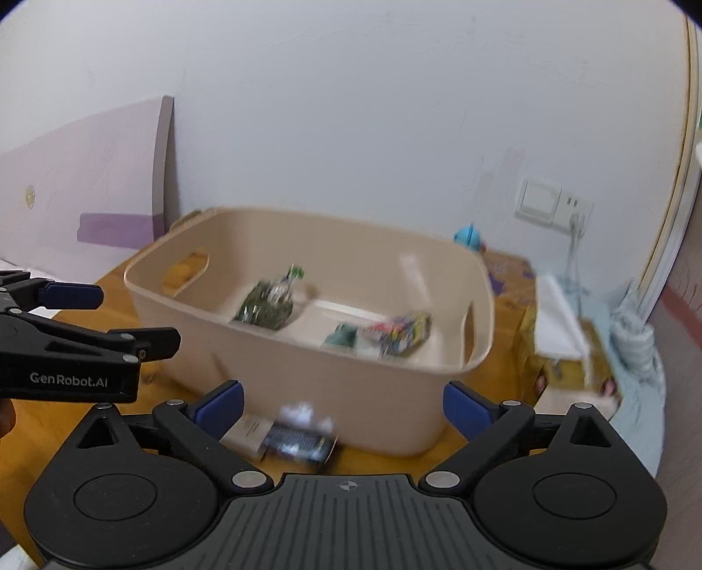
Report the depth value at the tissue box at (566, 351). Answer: 27.0 cm.
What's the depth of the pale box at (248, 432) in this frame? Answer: 24.3 cm.
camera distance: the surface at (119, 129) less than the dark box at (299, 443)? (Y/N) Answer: N.
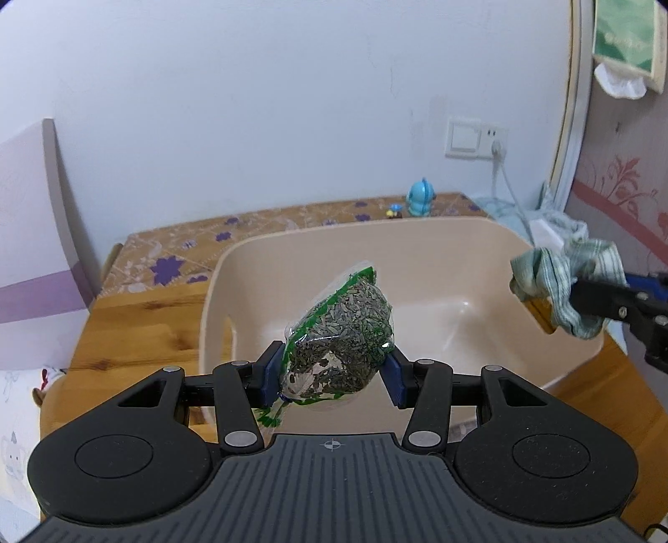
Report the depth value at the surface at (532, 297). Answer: 15.6 cm.
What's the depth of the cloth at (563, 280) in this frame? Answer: 13.6 cm.
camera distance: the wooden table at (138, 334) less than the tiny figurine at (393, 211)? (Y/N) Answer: Y.
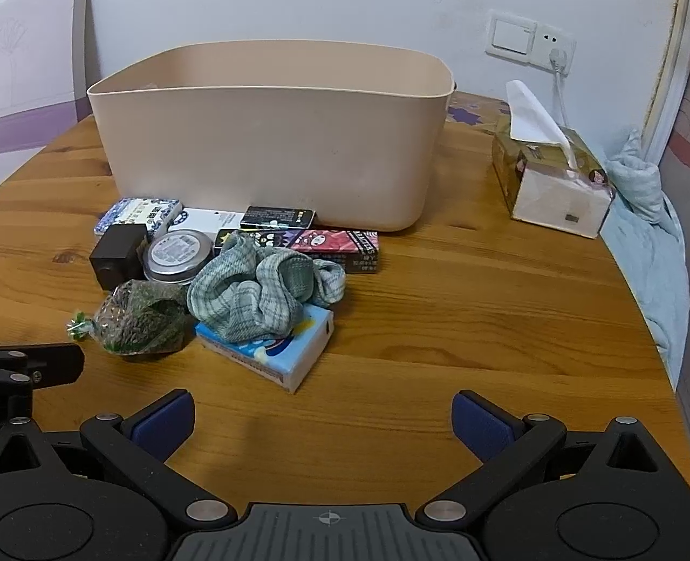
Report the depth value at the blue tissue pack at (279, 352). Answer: 20.4 cm.
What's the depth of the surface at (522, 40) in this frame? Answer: 59.5 cm.
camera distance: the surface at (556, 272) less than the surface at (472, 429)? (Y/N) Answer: N.
